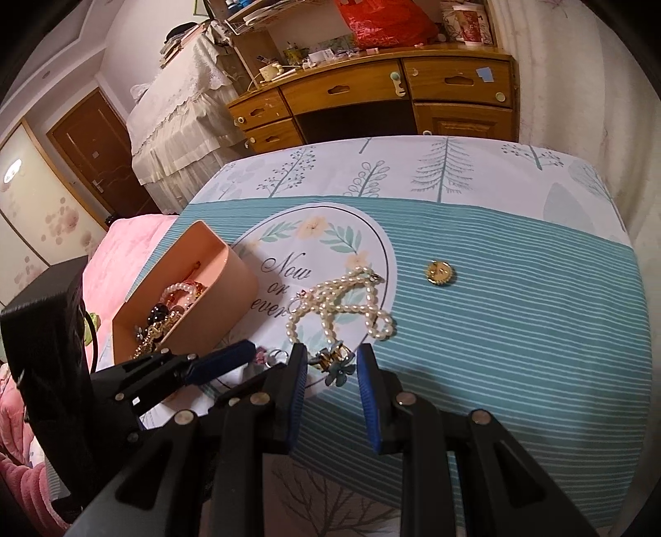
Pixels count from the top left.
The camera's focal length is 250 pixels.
Report the point-to-point distance between the spot at pixel x=380, y=303 and the pink bed near x=132, y=240.
A) 73 cm
B) 314 cm
C) 193 cm
D) 118 cm
D)
For this image, is the pink bed near x=132, y=240 less than 60 cm away from the camera?
A) Yes
B) No
B)
Which sits in front relative to the camera, the spot at pixel x=476, y=200 or the spot at pixel x=259, y=430?
A) the spot at pixel x=476, y=200
B) the spot at pixel x=259, y=430
B)
What's the distance between the spot at pixel x=348, y=98 and the spot at pixel x=393, y=272?
A) 57 cm
B) 38 cm
C) 84 cm
C)
camera-to-spot at pixel x=348, y=98 minus camera-to-spot at pixel x=393, y=272?
A) 31 cm
B) 53 cm
B)
Quick one: depth of the spot at pixel x=235, y=211?
A) 56 cm
B) 32 cm
C) 98 cm
B)
